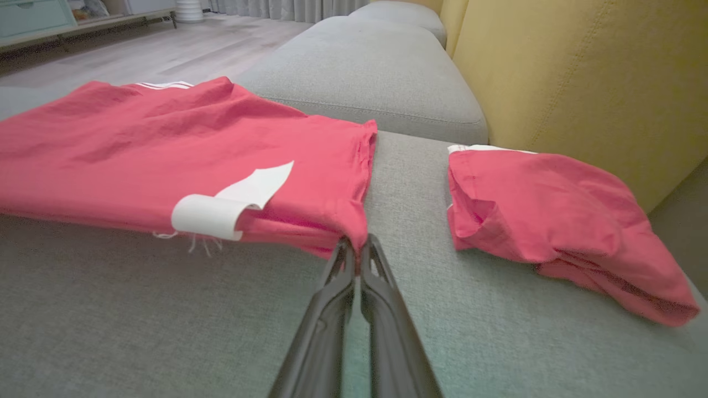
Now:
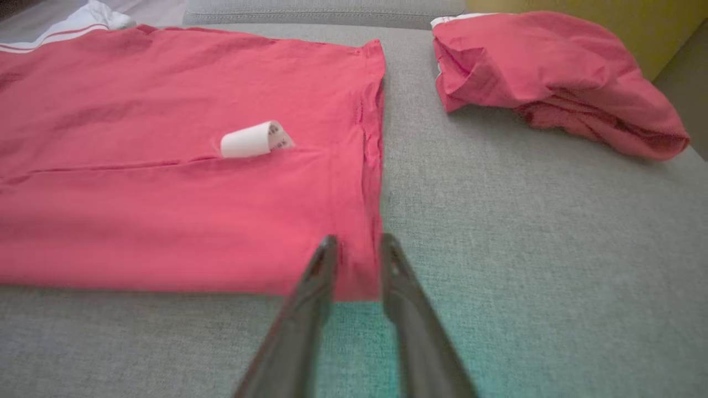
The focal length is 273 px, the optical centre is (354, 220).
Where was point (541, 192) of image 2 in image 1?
[545, 358]
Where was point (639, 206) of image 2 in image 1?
[645, 382]
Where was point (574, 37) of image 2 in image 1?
[584, 181]
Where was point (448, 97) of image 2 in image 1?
[458, 239]
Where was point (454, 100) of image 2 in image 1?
[464, 243]
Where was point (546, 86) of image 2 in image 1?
[554, 249]
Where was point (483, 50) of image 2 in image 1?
[495, 205]
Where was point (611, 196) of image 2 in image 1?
[617, 367]
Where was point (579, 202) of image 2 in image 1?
[584, 374]
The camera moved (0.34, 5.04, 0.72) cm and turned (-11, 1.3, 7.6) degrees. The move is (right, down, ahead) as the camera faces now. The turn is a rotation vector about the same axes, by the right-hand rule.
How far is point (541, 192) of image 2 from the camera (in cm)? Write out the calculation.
Same point in image 1: (545, 358)
Lens distortion: small
With the camera's turn undone = (545, 358) rotated by (11, -1.3, -7.6) degrees = (536, 273)
Parallax in y = 273 - 192 = 81 px
Pixels from centre = 273 - 220 = 53 px
Depth = (focal length * move down - pixels from centre * move ahead) / parallax = (273 * 5.04 - 53 * 0.72) / 81 = (1375.92 - 38.16) / 81 = 1337.76 / 81 = 16.5 cm
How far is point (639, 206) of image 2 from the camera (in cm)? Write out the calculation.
Same point in image 1: (645, 382)
Lens distortion: too large to triangulate
Depth ~ 16.0 cm
